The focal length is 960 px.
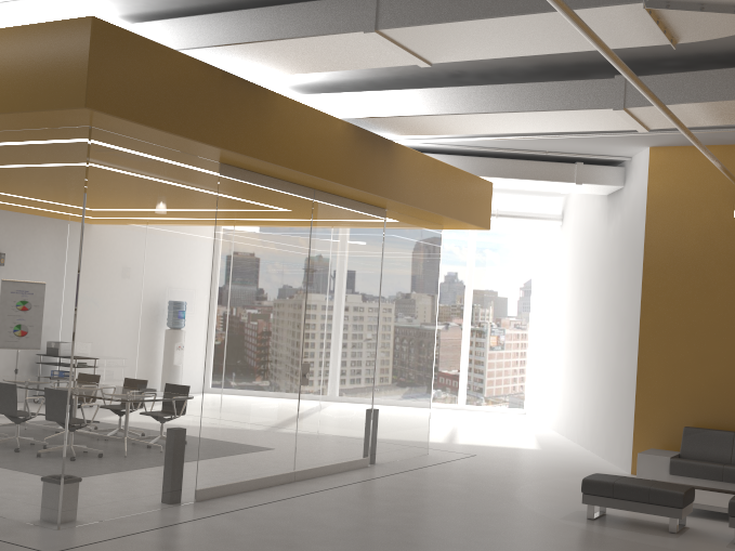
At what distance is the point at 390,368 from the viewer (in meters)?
12.6

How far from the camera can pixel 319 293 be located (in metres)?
11.0

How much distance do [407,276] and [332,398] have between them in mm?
2323

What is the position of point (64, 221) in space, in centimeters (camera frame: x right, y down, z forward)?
(-250, -45, 788)

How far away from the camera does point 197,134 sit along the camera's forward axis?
8.25 m

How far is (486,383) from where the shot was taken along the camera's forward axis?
21174 millimetres

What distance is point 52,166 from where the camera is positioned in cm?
801

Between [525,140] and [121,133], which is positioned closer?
[121,133]

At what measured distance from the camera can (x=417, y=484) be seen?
11.1 meters

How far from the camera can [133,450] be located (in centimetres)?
841

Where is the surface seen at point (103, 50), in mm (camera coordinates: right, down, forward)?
(-2001, -1705, 7262)

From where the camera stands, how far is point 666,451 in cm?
1241

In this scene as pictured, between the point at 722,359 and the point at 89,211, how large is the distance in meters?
8.58

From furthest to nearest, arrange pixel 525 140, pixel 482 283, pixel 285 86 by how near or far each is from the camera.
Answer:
1. pixel 482 283
2. pixel 525 140
3. pixel 285 86

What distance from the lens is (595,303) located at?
15.7m

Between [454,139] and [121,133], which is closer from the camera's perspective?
[121,133]

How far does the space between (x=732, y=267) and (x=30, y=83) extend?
9.16 metres

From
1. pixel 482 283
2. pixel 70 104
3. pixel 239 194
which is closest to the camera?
pixel 70 104

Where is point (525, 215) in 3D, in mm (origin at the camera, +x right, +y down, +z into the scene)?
(3065, -1155, 18668)

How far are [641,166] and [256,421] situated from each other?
6924mm

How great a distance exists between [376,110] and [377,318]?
9.73 feet

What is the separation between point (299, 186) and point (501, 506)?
13.3 ft

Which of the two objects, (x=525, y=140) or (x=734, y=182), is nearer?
(x=734, y=182)
